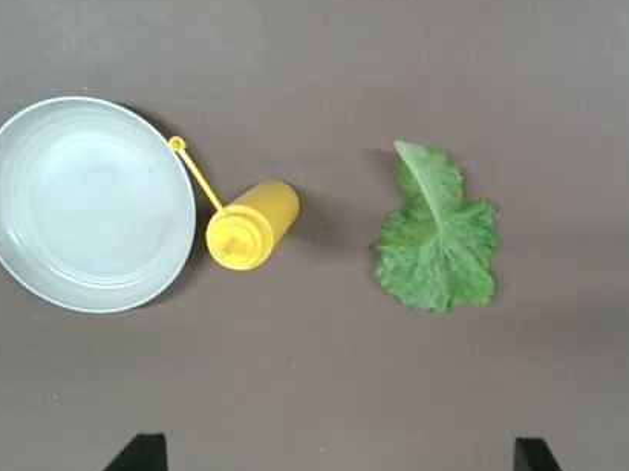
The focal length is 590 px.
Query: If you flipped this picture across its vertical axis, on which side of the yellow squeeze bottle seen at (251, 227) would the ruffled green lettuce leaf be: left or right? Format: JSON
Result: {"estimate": "left"}
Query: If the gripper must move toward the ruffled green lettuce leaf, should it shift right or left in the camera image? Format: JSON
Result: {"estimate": "right"}
